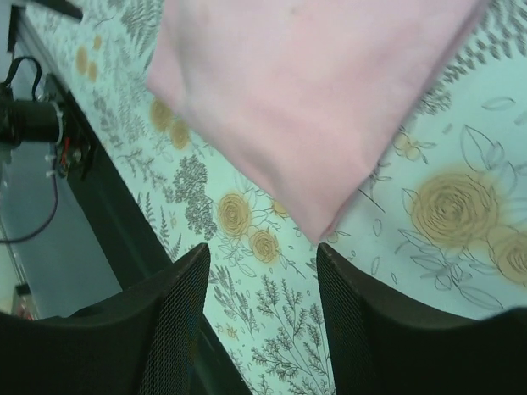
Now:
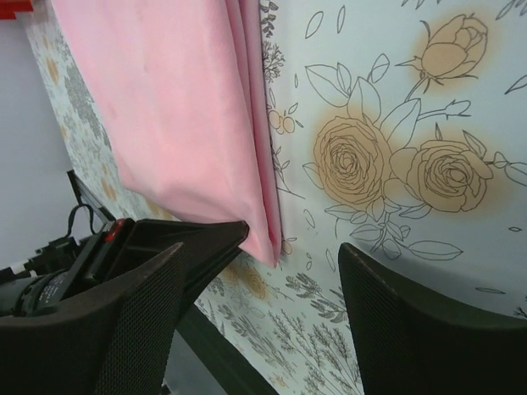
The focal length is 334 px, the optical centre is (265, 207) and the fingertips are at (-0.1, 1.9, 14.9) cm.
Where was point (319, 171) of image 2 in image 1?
[417, 201]
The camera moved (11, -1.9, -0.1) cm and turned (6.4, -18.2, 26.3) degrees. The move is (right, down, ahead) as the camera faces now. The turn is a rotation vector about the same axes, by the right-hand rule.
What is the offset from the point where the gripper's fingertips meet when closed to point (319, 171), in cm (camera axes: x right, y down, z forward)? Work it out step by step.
Same point in image 1: (417, 201)
Lens distortion: small
Corrected for the turn = (417, 201) rotated by (-6.4, 18.2, -26.3) degrees = (551, 131)
Parallax in x = 551 - 319 = 232 px
Pixels from centre = 551 - 265 = 286 px
Depth = (focal length * move right - pixels from centre * move ahead) / parallax = (334 * 11 - 286 * (-0.1)) / 232 = (3674 - (-28.6)) / 232 = 3702.6 / 232 = 16.0 cm
Right of the camera = (x - centre x) * depth / focal length = (319 - 265) * 16.0 / 334 = 2.6 cm
Down from the camera = (y - centre y) * depth / focal length = (171 - 207) * 16.0 / 334 = -1.7 cm
From the fingertips = (right, down, depth) - fingertips = (2.6, -1.7, 16.0) - (-0.1, 1.9, 14.9) = (2.7, -3.6, 1.1) cm
Would closing now pinch that exact spot? no
